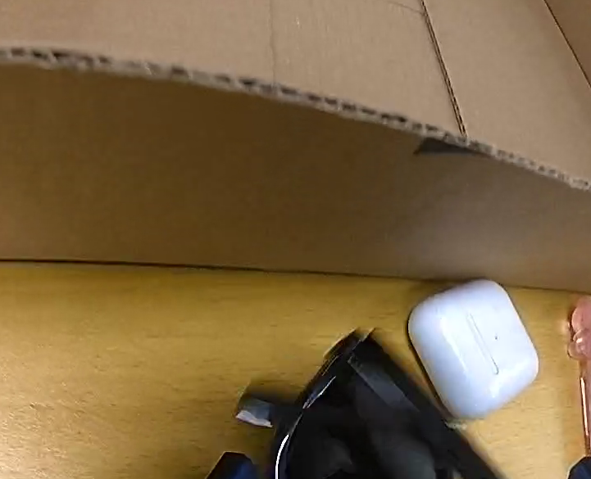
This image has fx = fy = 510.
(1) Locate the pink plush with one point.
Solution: I can't see the pink plush here.
(2) Locate a shallow cardboard box with one point.
Solution: (245,183)
(3) How far off is point (19,425) from whoever took this picture?
Solution: Maybe 10.4 cm.
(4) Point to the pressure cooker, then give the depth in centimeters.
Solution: I'd need a view that shows the pressure cooker, and this one doesn't.
(5) What is the distance between the camera and point (206,447)?
Solution: Estimated at 11.9 cm.
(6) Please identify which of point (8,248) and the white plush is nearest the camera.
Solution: The camera can't see the white plush from here.
